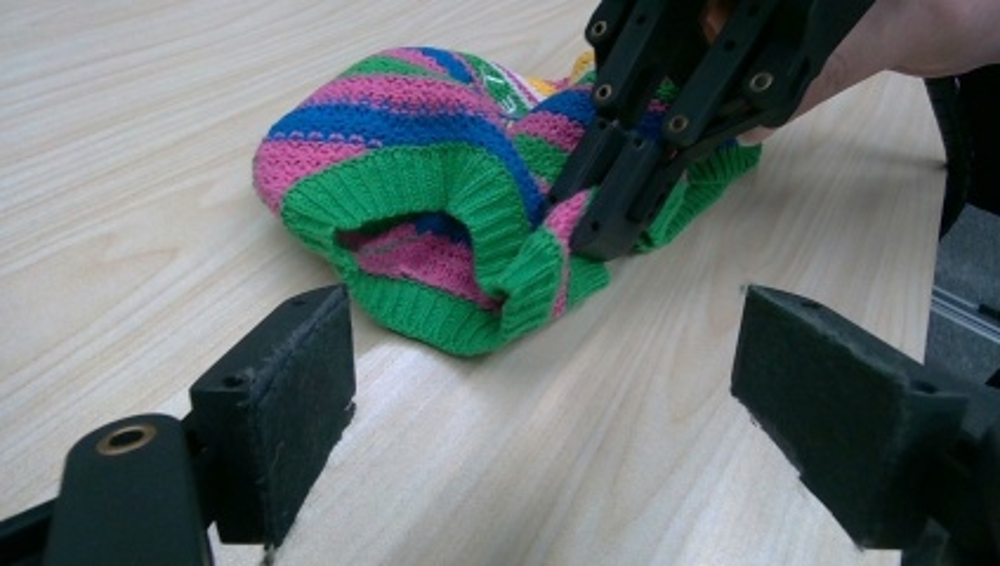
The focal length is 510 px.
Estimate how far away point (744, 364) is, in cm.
8.5
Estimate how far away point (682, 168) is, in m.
0.154
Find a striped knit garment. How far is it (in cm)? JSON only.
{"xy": [406, 166], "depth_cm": 16.2}
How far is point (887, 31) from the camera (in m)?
0.161
